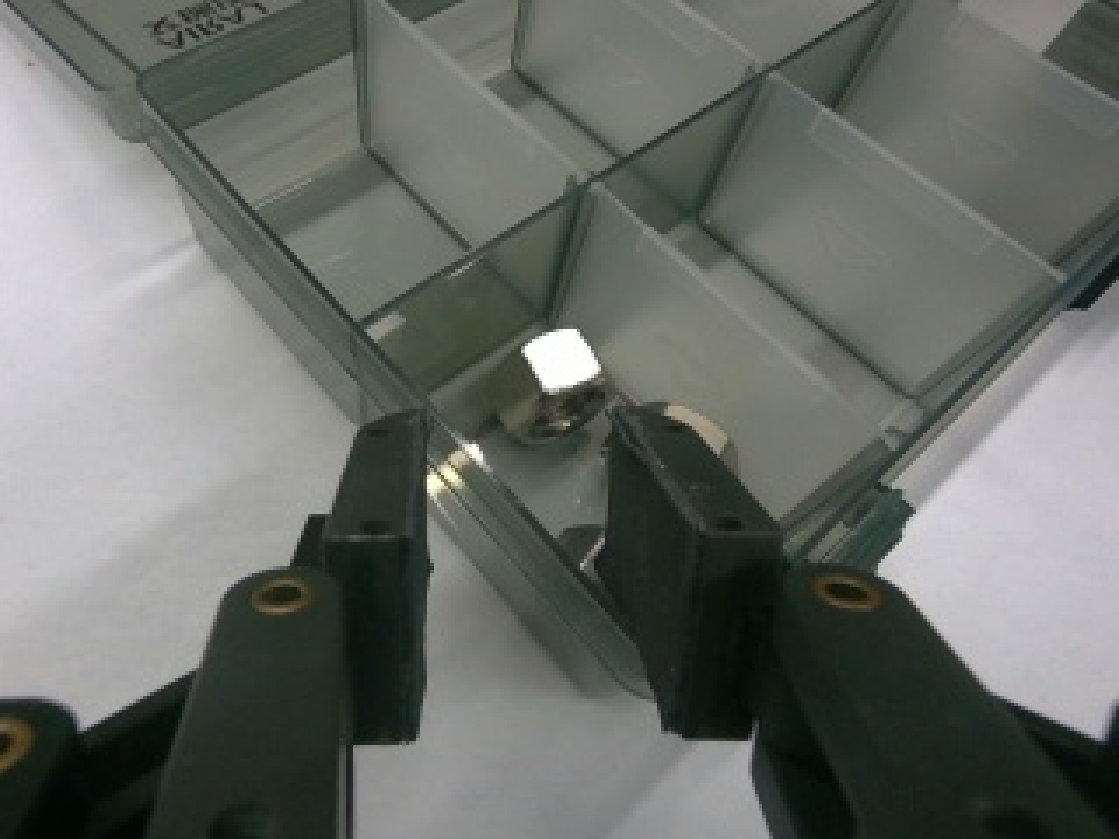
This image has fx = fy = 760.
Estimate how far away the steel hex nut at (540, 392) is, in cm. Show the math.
Real size ≈ 2.0 cm
Edges: (500, 420), (596, 356)
Size in pixels = √((596 − 500)² + (420 − 356)²) = 115 px
Depth = focal length × real size ÷ size in pixels = 760 × 2.0 ÷ 115 = 13.2 cm
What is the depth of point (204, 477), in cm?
14.2
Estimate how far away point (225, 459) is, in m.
0.145
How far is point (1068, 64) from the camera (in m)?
0.186
